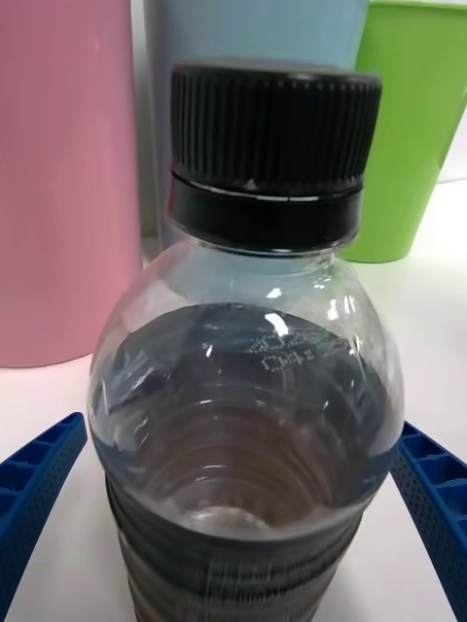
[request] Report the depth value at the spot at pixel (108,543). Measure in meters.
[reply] The spot at pixel (108,543) appears at a camera distance of 0.166 meters.
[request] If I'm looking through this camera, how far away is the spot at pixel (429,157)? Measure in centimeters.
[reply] The spot at pixel (429,157) has a depth from the camera of 35.7 centimeters.
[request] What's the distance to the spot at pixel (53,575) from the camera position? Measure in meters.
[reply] The range from the camera to the spot at pixel (53,575) is 0.154 meters.
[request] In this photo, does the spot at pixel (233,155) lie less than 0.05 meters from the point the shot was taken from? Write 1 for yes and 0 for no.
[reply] 0
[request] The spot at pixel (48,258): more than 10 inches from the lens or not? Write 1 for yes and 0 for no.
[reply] 0
